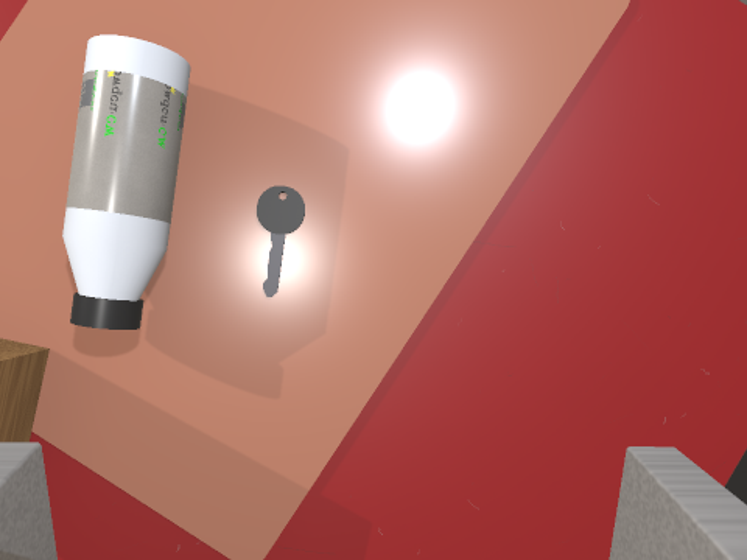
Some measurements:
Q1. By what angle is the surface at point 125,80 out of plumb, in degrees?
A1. 82

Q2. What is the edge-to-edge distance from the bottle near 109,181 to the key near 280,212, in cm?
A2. 3.9

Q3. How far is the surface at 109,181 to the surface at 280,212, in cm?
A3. 8.0

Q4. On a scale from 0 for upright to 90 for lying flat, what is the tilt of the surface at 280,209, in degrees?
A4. 90

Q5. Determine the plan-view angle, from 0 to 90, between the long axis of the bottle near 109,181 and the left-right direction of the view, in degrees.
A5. 83

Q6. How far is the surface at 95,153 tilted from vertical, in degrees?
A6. 76

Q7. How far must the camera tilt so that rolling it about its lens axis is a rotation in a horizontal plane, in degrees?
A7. 5

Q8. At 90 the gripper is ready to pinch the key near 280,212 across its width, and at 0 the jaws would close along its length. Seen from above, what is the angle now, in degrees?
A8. 74

